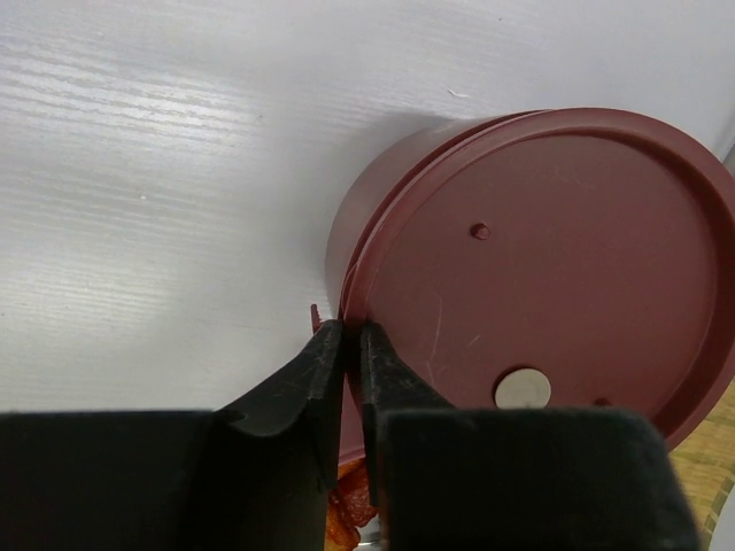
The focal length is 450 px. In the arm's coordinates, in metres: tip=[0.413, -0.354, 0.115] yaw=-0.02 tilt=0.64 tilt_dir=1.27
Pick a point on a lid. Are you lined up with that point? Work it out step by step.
Lid: pixel (557, 253)
Spot straight below the gripper: (352, 330)
Offset right in the image ≈ 0.069 m
Offset up in the image ≈ 0.024 m
Image right, in the arm's axes = (cos(yaw), sin(yaw)) = (cos(-0.02), sin(-0.02)) = (1.000, -0.020)
Image up, in the arm's axes = (-sin(yaw), cos(yaw)) = (0.020, 1.000)
Move = offset right × image right + offset up × image up = 0.069 × (1.000, -0.020) + 0.024 × (0.020, 1.000) = (0.069, 0.023) m
Goal = tip + move = (0.413, -0.354) + (0.069, 0.023) = (0.482, -0.331) m
Length of the move = √(0.069² + 0.023²) = 0.073 m
Lined up (within 0.02 m)? 0.073 ≥ 0.02, so no
